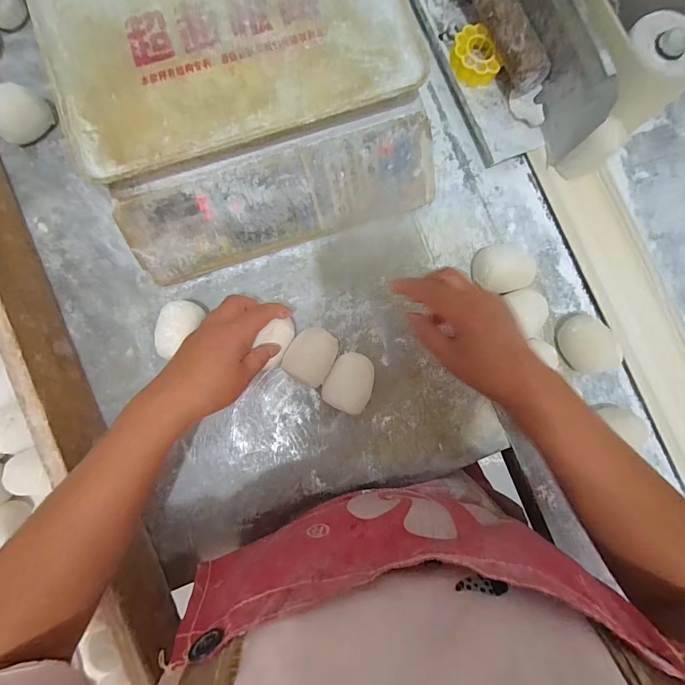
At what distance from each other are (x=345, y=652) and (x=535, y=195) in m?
0.480

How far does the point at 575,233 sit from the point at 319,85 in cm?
33.2

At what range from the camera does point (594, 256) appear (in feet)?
1.405

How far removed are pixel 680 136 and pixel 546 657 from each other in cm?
59.0

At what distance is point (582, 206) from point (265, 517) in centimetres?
51.7

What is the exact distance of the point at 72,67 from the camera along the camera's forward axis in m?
0.336

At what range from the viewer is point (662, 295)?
16.80 inches

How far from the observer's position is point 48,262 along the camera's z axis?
0.420 metres

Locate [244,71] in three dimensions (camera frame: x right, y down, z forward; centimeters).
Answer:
(-9.1, -25.1, 33.6)

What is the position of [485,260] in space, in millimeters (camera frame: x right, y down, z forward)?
(158, -91, 400)

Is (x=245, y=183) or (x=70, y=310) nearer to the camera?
(x=245, y=183)

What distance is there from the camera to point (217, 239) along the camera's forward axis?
1.282ft

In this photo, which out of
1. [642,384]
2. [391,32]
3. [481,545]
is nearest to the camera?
[481,545]

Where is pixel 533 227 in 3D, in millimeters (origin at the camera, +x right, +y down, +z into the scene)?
(230, -139, 436)

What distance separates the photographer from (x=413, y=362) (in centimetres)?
41.6

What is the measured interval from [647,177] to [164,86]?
1.825 ft

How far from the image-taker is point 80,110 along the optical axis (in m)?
0.333

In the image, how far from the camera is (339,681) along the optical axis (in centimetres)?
18.2

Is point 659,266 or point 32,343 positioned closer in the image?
point 32,343

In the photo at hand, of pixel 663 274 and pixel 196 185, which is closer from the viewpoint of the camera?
pixel 196 185

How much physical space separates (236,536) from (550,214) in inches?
20.49

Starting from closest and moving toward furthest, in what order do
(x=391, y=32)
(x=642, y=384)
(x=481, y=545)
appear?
(x=481, y=545), (x=391, y=32), (x=642, y=384)

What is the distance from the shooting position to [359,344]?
416mm
